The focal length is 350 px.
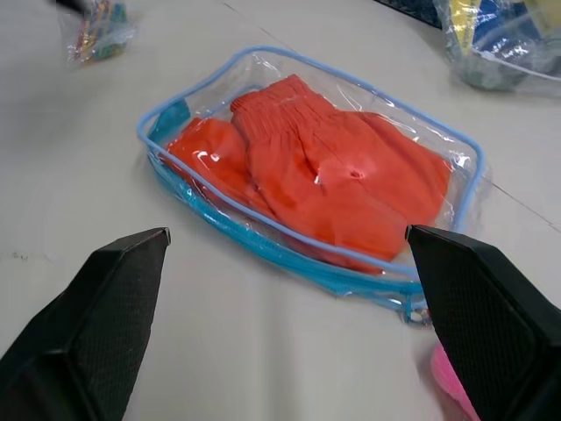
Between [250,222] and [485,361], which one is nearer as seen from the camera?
[485,361]

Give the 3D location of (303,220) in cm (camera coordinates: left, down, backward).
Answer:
(-2.0, 0.8, -24.0)

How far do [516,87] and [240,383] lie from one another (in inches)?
18.98

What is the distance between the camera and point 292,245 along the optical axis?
23.3cm

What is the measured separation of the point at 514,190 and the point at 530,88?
0.706 ft

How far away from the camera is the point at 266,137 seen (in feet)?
0.895

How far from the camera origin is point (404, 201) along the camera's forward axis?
263 millimetres

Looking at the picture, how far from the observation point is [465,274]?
7.3cm

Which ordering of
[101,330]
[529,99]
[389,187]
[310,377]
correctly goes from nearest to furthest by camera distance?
[101,330] < [310,377] < [389,187] < [529,99]

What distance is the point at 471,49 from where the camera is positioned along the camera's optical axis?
0.464 meters

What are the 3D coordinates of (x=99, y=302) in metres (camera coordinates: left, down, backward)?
(0.031, 0.017, -0.062)

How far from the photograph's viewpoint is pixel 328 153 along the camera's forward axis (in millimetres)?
271

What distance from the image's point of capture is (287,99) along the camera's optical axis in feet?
0.984

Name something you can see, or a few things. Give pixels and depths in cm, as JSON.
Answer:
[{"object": "pouch", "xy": [175, 110], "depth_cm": 27.9}]

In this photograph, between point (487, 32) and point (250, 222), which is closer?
point (250, 222)

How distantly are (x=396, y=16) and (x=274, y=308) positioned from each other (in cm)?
62.5

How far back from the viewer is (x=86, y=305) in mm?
60

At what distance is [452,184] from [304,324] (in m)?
0.184
